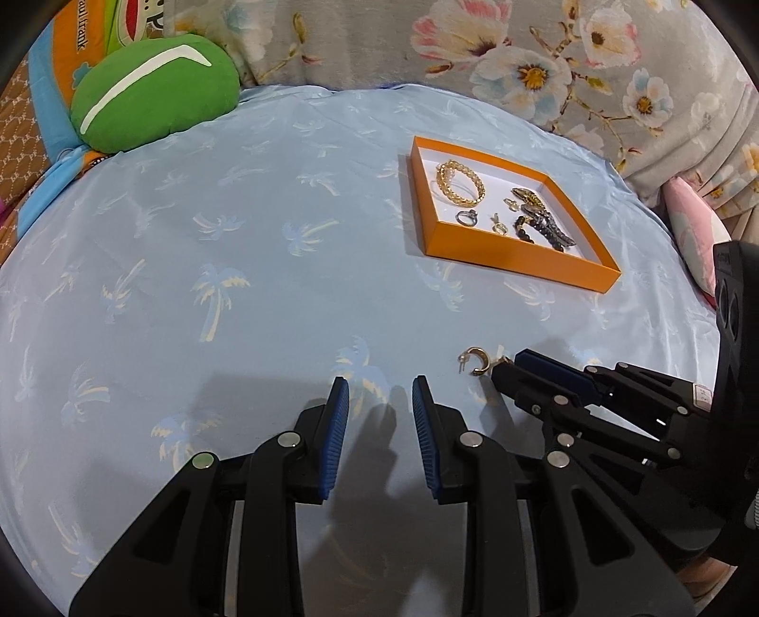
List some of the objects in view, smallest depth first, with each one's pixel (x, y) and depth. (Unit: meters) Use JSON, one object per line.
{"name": "orange box", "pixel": [589, 265], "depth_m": 0.212}
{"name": "silver ring", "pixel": [471, 214], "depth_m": 0.264}
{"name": "gold bracelet", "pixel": [445, 171], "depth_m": 0.298}

